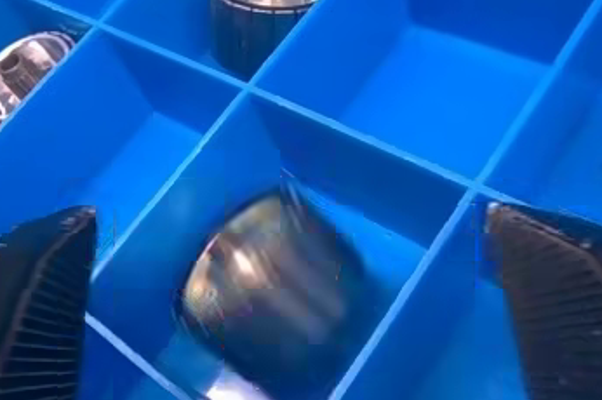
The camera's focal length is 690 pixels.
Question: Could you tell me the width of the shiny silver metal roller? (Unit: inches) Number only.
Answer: 1.4

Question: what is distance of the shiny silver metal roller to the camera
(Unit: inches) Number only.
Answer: 5.2

